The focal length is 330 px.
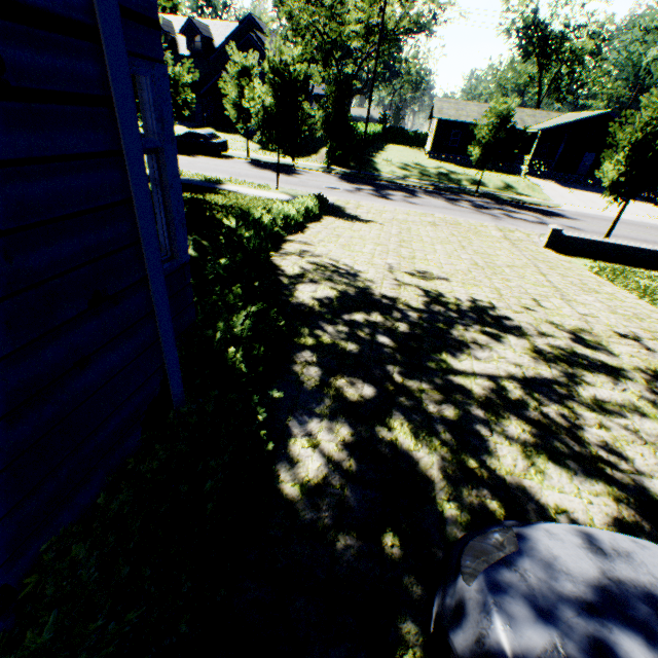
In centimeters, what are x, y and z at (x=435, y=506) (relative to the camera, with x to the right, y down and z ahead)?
(98, 164, 304)

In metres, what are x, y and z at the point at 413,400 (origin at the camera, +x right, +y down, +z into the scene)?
(1.08, 0.91, 4.18)

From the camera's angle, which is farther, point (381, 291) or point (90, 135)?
point (381, 291)

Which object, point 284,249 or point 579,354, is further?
point 284,249

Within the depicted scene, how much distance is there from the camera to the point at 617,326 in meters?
6.70

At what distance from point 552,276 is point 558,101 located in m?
70.6

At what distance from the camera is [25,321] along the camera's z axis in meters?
1.39

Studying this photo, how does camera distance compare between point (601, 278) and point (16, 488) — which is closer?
point (16, 488)

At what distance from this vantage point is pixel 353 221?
549 inches

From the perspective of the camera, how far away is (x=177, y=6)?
65562mm

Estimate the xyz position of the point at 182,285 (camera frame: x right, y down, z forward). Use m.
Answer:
(-1.52, -0.45, 3.41)

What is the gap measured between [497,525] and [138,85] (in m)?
22.3

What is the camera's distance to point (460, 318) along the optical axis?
6.18m

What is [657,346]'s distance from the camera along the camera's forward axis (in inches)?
241

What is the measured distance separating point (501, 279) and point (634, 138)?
1166cm

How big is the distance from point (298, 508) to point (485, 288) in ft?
22.5

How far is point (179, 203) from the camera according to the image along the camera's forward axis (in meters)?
3.07

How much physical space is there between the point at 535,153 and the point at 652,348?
1668 inches

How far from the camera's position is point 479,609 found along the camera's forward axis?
5.50 feet

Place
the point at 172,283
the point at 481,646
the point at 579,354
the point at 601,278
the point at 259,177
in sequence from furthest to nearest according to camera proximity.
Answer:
the point at 259,177 > the point at 601,278 > the point at 579,354 > the point at 172,283 > the point at 481,646

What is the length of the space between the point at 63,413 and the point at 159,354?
2.47 ft

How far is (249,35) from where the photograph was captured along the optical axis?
107 feet

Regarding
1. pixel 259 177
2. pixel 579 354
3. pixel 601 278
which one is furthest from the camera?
pixel 259 177
